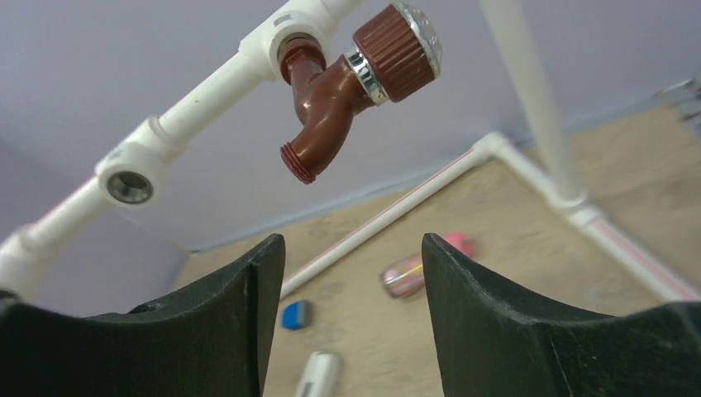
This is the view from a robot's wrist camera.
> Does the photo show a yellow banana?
No
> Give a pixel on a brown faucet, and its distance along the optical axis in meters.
x=343, y=83, 0.16 meters
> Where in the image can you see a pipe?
x=207, y=87
